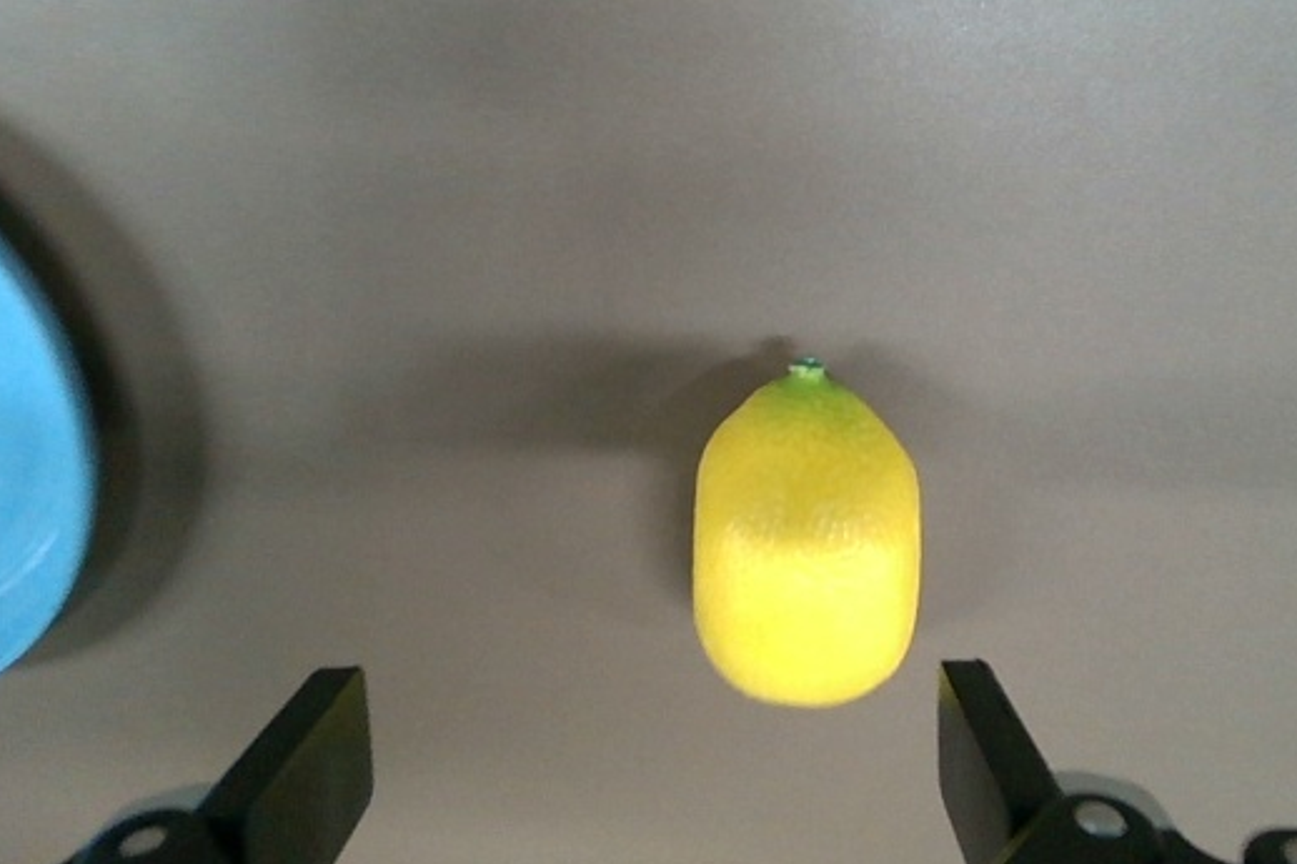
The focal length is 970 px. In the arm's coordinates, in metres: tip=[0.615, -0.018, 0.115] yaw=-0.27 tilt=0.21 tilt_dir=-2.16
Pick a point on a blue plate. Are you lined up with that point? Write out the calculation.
Blue plate: at (3, 424)
Going straight down, the gripper lands at: (697, 448)
Error right in the image ≈ -0.202 m
Error up in the image ≈ -0.005 m (measured parallel to the ground, though from here the point appears above the landing spot)
Image right, in the arm's axes = (cos(yaw), sin(yaw)) = (cos(-0.27), sin(-0.27)) = (0.964, -0.267)
Image up, in the arm's axes = (-sin(yaw), cos(yaw)) = (0.267, 0.964)
Move = error right × image right + error up × image up = -0.202 × (0.964, -0.267) + (-0.005) × (0.267, 0.964) = (-0.196, 0.049) m
New position = tip + move = (0.615, -0.018) + (-0.196, 0.049) = (0.419, 0.031) m
Length of the move = √((-0.196)² + 0.049²) = 0.202 m
Lined up (within 0.02 m)? 0.202 ≥ 0.02, so no
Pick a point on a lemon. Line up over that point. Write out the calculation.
Lemon: at (804, 549)
Going straight down, the gripper lands at: (697, 448)
Error right in the image ≈ 0.026 m
Error up in the image ≈ -0.011 m
Image right, in the arm's axes = (cos(yaw), sin(yaw)) = (cos(-0.27), sin(-0.27)) = (0.964, -0.267)
Image up, in the arm's axes = (-sin(yaw), cos(yaw)) = (0.267, 0.964)
Move = error right × image right + error up × image up = 0.026 × (0.964, -0.267) + (-0.011) × (0.267, 0.964) = (0.022, -0.018) m
New position = tip + move = (0.615, -0.018) + (0.022, -0.018) = (0.637, -0.036) m
Length of the move = √(0.022² + (-0.018)²) = 0.028 m
Lined up to begin with (within 0.02 m)? 0.028 ≥ 0.02, so no
